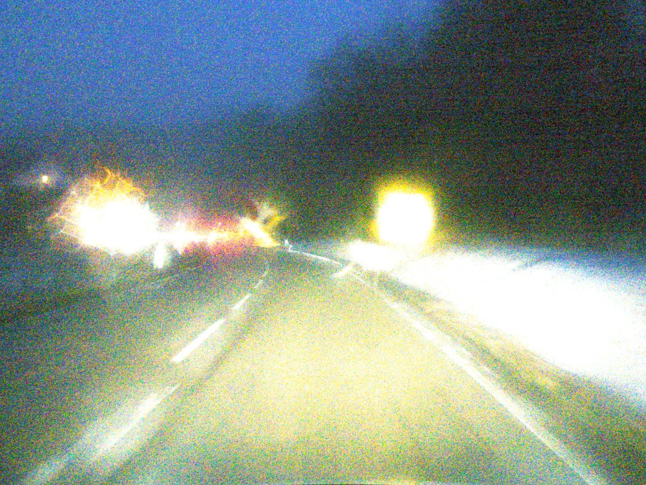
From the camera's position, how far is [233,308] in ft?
46.4

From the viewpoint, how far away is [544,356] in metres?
8.04

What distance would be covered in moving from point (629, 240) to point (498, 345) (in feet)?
20.0

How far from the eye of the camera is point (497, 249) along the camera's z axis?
20409 mm

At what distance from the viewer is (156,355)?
8.64 m

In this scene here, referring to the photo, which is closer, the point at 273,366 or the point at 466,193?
the point at 273,366

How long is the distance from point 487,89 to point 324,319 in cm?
1473

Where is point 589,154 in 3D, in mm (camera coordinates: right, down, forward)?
(6794, -2147, 16470)

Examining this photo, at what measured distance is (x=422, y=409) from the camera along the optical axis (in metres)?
6.00

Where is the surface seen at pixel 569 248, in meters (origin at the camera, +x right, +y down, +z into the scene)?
(6.22, 0.15, 16.30)

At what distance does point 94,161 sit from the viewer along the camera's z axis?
58168 mm

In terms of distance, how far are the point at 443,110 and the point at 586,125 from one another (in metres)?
9.57

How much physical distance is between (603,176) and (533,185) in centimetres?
651

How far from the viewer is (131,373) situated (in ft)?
24.6

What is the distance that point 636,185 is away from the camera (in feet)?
46.1

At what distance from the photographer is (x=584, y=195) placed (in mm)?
16008

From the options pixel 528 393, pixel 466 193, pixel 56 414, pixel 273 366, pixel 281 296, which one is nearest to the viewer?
pixel 56 414

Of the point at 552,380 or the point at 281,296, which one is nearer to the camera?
the point at 552,380

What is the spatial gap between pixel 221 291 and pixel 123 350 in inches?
386

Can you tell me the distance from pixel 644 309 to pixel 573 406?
138 inches

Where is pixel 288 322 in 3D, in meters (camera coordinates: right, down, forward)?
(-0.64, 1.40, 12.00)

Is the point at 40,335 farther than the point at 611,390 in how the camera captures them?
Yes

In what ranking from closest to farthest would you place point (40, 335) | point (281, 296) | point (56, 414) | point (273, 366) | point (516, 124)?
point (56, 414), point (273, 366), point (40, 335), point (281, 296), point (516, 124)
